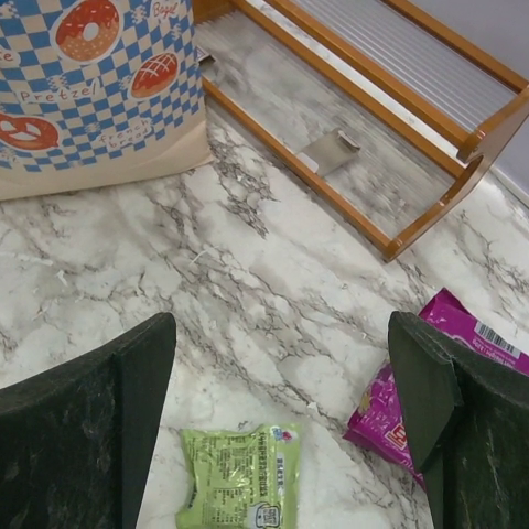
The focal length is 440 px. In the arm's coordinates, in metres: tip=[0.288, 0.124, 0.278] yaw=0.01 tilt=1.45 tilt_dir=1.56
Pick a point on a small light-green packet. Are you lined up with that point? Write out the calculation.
Small light-green packet: at (245, 473)
Spot straight below the gripper: (239, 450)
Gap right in the picture ≈ 0.006 m
Gap up in the picture ≈ -0.018 m
Picture right, in the arm's axes = (cos(yaw), sin(yaw)) = (cos(0.01), sin(0.01)) = (1.000, 0.010)
Picture up, in the arm's axes = (-sin(yaw), cos(yaw)) = (-0.010, 1.000)
Move = gap right · picture right + gap up · picture up = 0.006 · (1.000, 0.010) + (-0.018) · (-0.010, 1.000) = (0.006, -0.018) m
New position = tip + move = (0.288, 0.124) + (0.006, -0.018) = (0.294, 0.106) m
Length of the move = √(0.006² + (-0.018)²) = 0.019 m
Lined up (within 0.02 m)? 0.019 < 0.02, so yes
